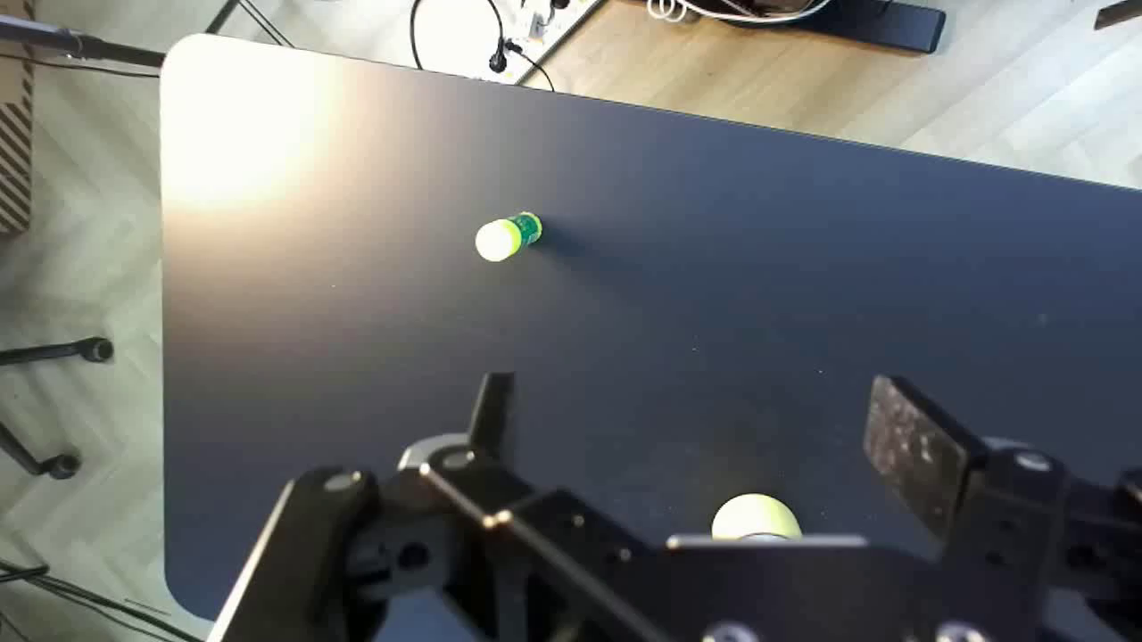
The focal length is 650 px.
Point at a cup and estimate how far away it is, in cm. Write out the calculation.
Location: (745, 514)
Edges: (714, 517), (796, 517)
Size in pixels = 796 - 714 = 82 px
Physical size ≈ 8.0 cm
Depth = focal length × physical size / size in pixels = 650 × 8.0 / 82 = 63.4 cm
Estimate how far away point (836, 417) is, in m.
0.64
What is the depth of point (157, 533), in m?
1.97
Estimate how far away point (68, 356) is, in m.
1.81
